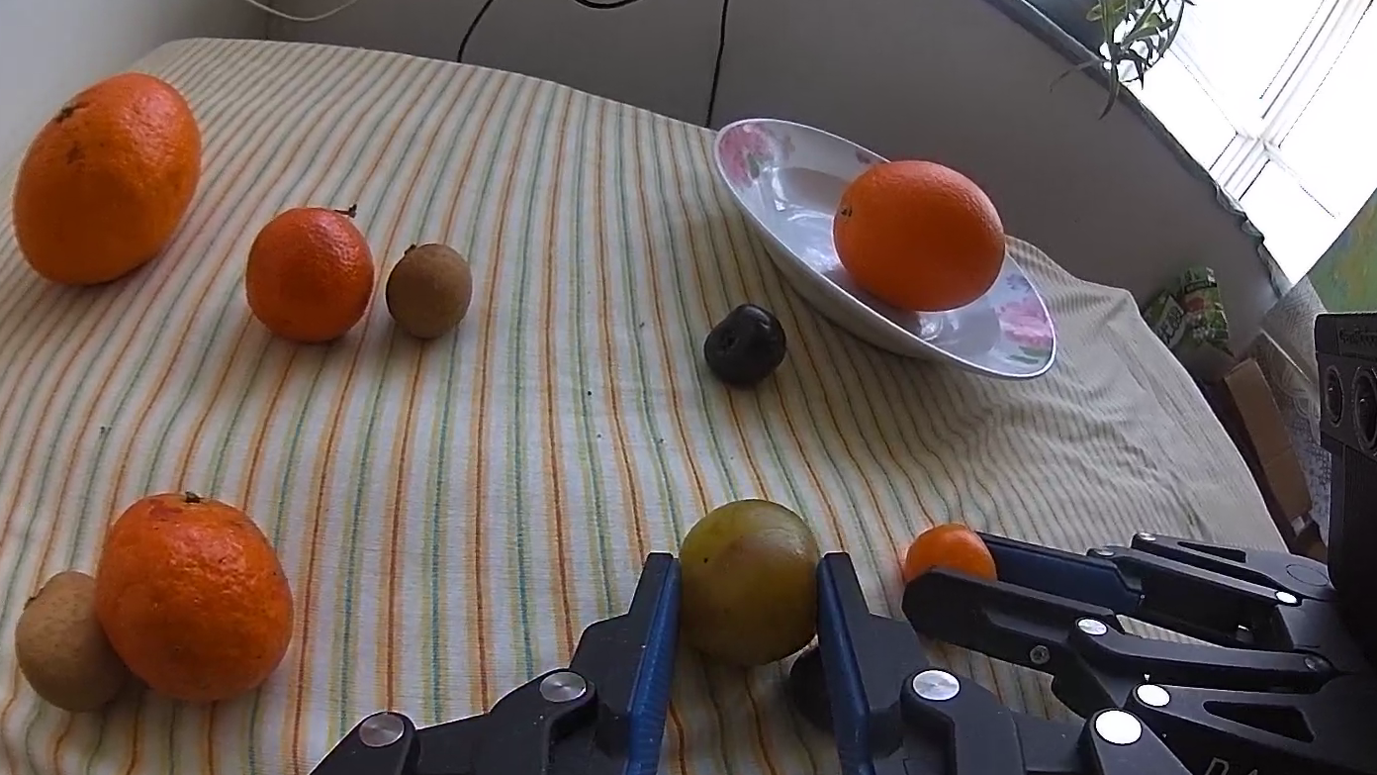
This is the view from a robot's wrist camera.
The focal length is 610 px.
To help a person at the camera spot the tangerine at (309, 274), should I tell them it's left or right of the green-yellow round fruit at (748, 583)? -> Left.
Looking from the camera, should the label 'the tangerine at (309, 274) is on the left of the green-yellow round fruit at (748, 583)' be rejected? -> No.
